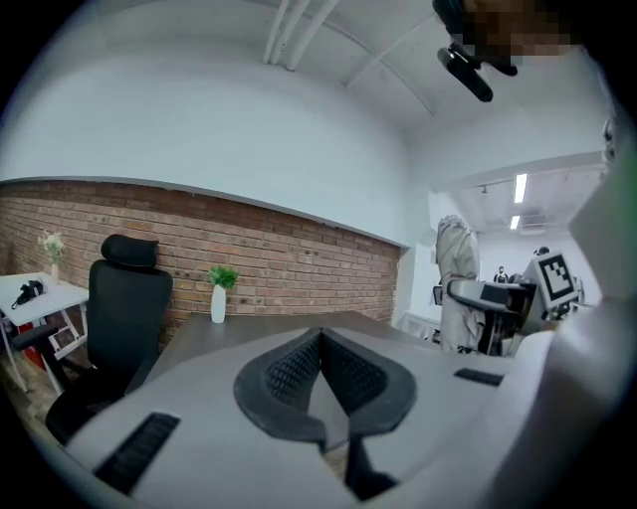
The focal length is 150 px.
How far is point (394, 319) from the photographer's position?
1.526 metres

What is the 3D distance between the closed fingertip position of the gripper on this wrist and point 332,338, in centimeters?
1.6

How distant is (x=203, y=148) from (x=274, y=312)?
1087 millimetres

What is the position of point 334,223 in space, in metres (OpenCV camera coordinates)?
(0.118, -0.226, 1.061)

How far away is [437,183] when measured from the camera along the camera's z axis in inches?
54.11

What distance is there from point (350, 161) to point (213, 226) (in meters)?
1.126

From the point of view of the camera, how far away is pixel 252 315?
859 mm

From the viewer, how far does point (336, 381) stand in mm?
83

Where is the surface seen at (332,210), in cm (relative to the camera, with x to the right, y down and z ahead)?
(9.9, -30.6, 100.9)

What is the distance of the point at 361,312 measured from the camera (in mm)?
1317

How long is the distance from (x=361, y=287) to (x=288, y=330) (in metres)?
0.806

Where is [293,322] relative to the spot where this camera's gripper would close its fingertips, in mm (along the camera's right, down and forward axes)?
(-163, 363, 752)

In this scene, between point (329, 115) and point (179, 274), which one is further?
point (329, 115)

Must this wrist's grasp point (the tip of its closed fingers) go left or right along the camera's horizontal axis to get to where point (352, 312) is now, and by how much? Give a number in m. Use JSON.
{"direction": "right", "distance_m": 0.279}

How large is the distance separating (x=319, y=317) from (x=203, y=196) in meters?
1.091

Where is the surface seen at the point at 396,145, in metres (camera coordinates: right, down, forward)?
(0.990, -1.385, 1.533)

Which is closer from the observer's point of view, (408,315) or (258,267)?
(258,267)

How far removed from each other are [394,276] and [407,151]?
1744 mm

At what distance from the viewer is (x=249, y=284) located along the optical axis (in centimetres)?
86.6

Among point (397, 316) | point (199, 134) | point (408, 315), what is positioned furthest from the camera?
point (397, 316)

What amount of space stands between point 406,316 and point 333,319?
84.5 cm

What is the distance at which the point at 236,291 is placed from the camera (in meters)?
0.827

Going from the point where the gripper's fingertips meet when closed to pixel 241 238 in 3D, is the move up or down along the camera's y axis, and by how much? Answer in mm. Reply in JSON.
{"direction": "up", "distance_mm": 153}

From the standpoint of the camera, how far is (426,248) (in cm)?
160.4

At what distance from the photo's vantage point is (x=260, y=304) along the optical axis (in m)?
0.893

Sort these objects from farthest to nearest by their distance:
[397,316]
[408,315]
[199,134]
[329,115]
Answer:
[397,316], [408,315], [329,115], [199,134]

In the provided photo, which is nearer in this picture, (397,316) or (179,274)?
(179,274)
